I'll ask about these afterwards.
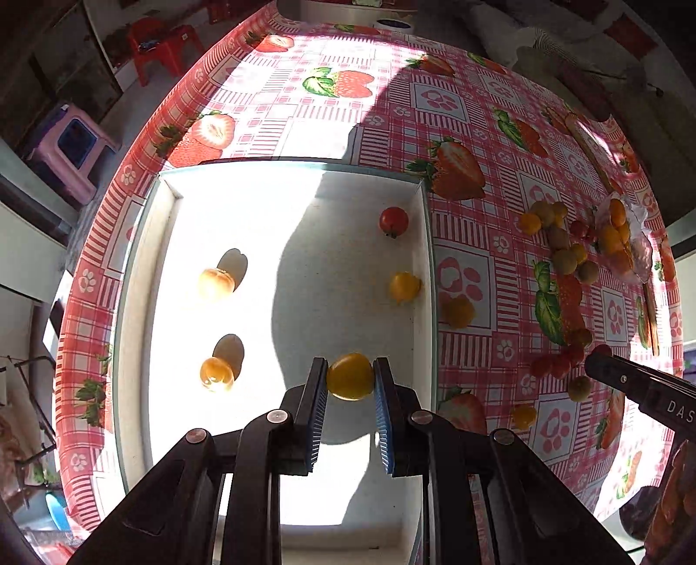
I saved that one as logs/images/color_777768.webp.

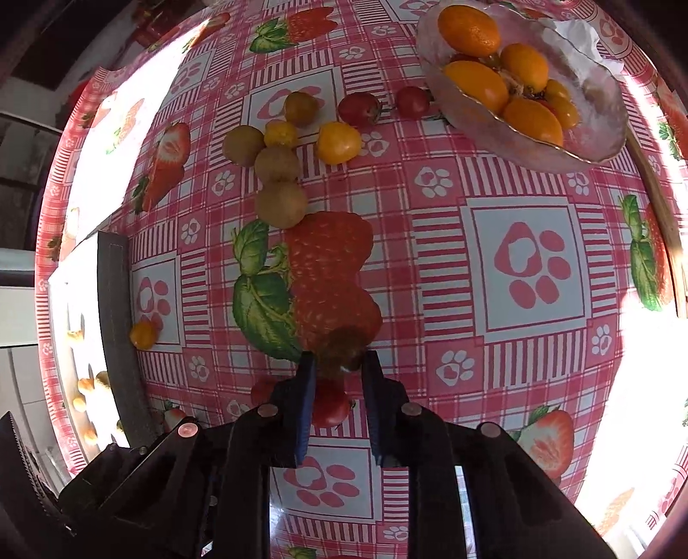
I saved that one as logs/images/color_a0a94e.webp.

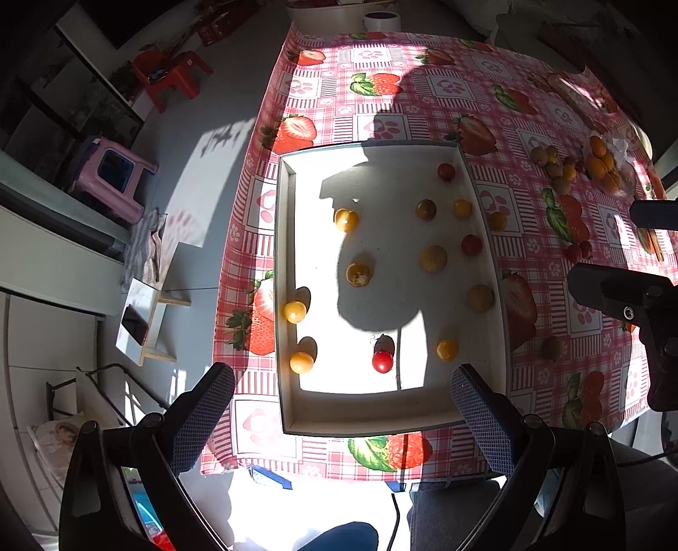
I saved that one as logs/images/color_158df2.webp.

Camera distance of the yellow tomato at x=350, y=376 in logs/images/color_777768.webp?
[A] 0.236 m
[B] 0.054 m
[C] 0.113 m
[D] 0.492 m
C

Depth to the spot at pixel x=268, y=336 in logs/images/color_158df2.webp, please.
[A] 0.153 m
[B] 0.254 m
B

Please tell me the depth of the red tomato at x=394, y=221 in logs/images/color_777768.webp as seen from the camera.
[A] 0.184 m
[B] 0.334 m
A

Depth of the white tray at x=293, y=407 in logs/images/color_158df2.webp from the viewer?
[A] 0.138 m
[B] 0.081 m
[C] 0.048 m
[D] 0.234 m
D

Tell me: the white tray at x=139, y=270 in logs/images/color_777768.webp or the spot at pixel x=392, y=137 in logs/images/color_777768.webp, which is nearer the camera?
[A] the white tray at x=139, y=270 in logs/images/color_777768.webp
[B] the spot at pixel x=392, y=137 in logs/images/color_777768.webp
A

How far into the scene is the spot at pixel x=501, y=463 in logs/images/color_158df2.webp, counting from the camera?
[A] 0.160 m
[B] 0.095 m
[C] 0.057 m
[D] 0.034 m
C

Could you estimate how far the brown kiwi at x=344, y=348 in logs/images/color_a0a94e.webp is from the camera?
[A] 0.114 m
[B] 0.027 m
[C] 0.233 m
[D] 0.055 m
A

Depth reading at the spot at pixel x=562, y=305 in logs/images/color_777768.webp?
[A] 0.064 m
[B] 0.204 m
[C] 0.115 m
B

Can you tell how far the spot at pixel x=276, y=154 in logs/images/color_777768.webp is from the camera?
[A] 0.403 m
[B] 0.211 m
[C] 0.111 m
B

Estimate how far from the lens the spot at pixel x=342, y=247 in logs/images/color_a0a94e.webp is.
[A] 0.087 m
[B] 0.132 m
B

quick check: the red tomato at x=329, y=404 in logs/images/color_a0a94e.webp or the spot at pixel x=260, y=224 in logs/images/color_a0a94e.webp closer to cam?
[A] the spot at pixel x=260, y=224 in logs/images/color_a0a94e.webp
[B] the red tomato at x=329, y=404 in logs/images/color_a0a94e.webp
B

